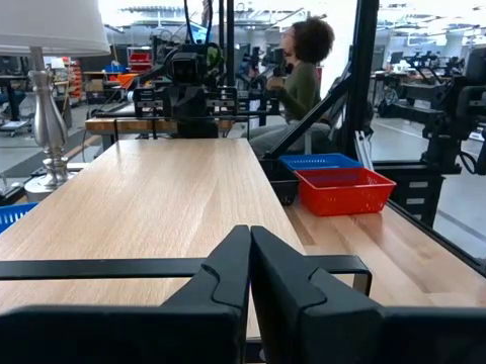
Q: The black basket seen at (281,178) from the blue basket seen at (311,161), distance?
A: My estimate is 3.5 inches.
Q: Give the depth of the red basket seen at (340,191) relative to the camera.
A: Somewhere near 22.4 inches.
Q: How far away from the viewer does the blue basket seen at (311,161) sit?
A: It's 29.0 inches away.
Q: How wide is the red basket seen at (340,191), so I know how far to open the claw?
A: Maybe 6.3 inches.
